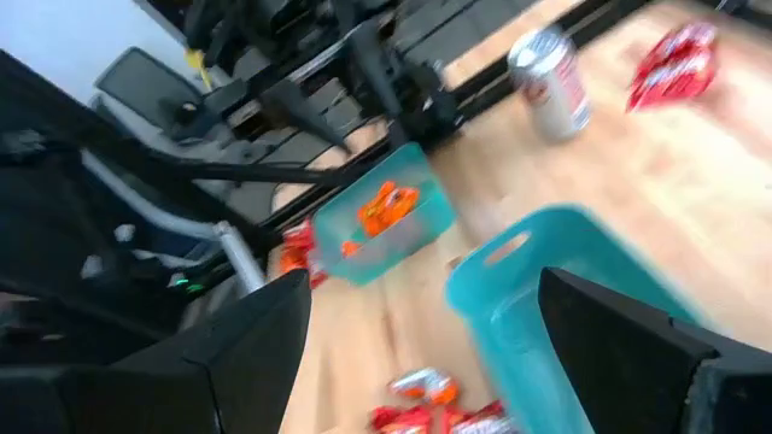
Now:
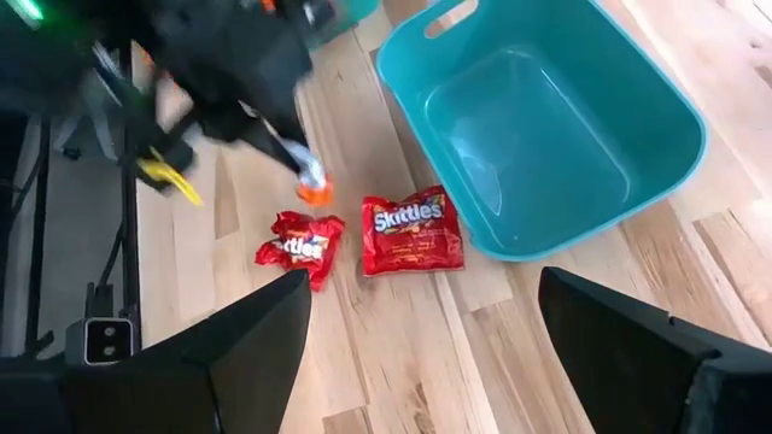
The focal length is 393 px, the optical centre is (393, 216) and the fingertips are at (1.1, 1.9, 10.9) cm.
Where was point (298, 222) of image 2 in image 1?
[392, 416]
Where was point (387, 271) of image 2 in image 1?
out of view
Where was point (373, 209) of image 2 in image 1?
[452, 418]
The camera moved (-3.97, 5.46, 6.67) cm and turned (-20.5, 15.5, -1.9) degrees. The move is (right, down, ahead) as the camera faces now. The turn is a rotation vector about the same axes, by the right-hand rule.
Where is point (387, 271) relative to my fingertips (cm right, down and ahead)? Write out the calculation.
Same point in image 1: out of view, so can't triangulate
Depth: about 32.7 cm
Right of the camera = (x - centre x) * depth / focal length = (387 - 393) * 32.7 / 393 = -0.5 cm
Down from the camera = (y - centre y) * depth / focal length = (271 - 216) * 32.7 / 393 = 4.6 cm
Offset = (right, down, depth) - fingertips = (-0.5, 4.6, 32.7) - (1.1, 1.9, 10.9) = (-1.6, 2.7, 21.8) cm
Between the fingers? no
